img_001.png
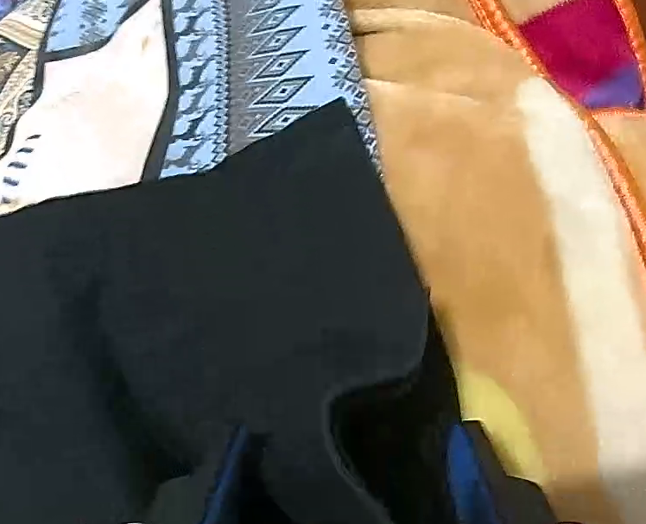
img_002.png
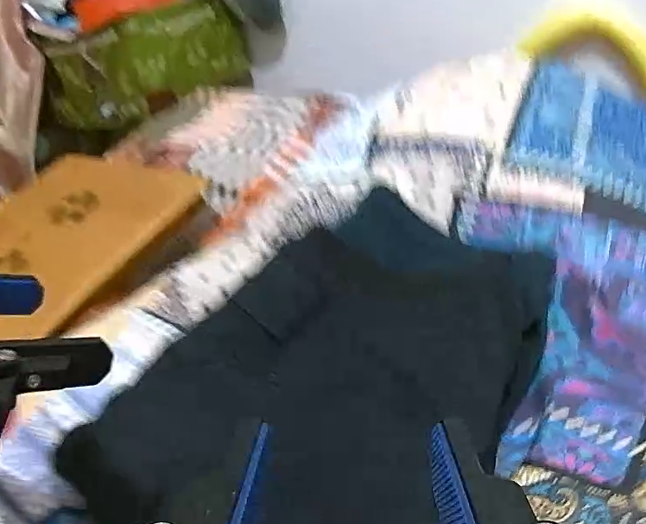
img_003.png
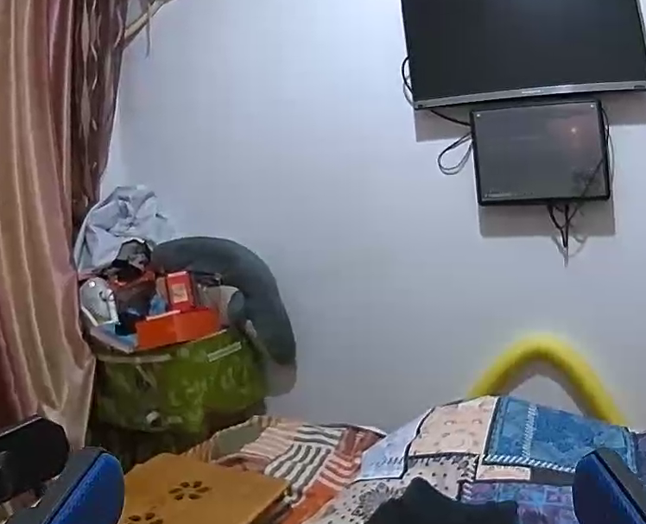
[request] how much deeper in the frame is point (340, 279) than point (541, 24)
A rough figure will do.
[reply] 18 in
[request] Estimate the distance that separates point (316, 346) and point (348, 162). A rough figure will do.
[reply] 26 in
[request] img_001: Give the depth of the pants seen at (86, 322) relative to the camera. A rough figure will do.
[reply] 5 in
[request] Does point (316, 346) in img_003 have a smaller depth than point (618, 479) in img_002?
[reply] nope
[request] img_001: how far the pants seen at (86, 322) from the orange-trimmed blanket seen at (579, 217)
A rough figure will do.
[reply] 5 in
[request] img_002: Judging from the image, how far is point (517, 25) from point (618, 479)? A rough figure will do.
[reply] 49 in
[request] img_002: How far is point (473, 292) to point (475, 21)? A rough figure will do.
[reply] 44 in
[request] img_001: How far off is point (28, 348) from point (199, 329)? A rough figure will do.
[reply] 2 in
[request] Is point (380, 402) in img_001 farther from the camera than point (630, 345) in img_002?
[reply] nope
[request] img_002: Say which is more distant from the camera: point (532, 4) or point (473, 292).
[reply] point (532, 4)
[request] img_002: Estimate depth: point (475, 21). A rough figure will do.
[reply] 49 in
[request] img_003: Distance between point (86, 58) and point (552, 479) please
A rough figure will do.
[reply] 84 in
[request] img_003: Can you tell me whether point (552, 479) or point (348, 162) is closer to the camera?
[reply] point (552, 479)
